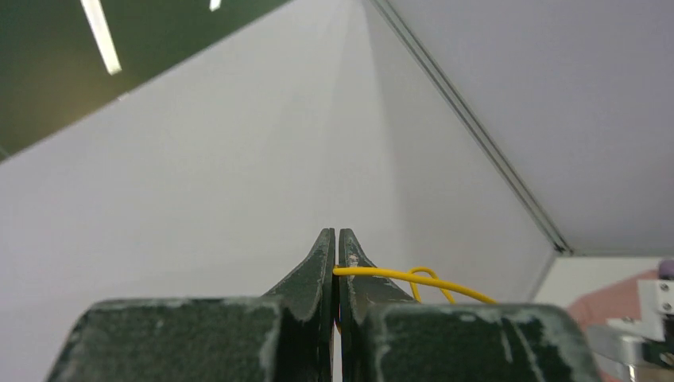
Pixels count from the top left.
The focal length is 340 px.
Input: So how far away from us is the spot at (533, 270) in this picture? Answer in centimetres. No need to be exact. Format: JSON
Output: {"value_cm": 93}
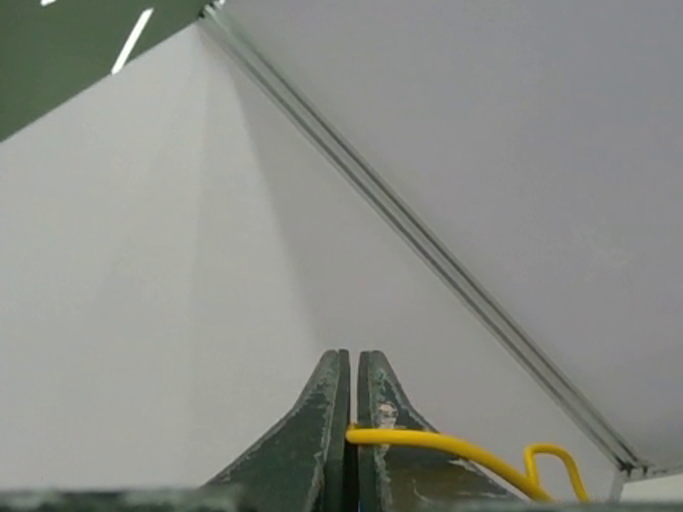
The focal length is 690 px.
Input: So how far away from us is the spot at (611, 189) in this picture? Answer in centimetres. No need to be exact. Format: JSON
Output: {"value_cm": 85}
